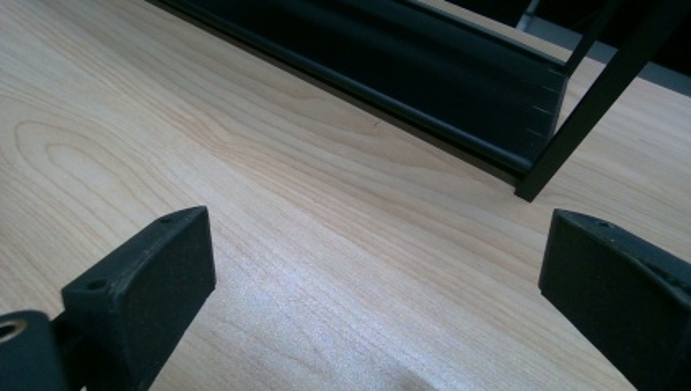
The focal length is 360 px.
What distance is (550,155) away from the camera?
0.357 feet

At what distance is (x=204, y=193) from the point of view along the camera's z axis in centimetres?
9.4
